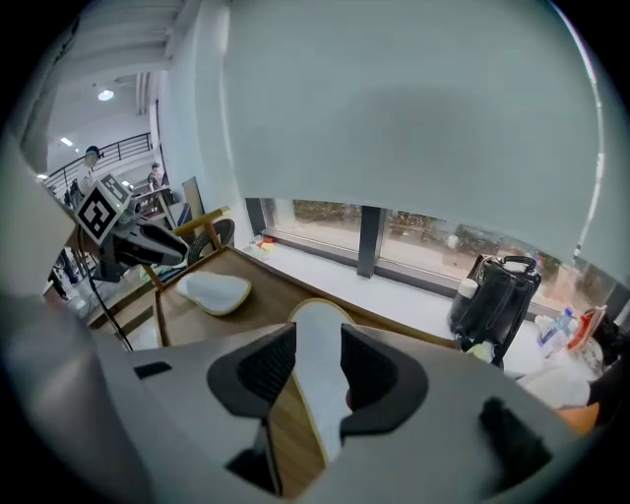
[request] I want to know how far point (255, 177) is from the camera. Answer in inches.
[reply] About 31.5 inches from the camera.
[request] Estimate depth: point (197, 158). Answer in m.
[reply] 0.757 meters from the camera.
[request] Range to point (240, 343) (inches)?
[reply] That's 2.8 inches.
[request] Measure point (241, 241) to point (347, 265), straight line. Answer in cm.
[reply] Close to 87.0 centimeters.
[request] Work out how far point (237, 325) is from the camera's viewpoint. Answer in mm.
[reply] I'd say 235 millimeters.
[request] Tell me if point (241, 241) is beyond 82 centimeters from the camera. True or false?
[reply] True.
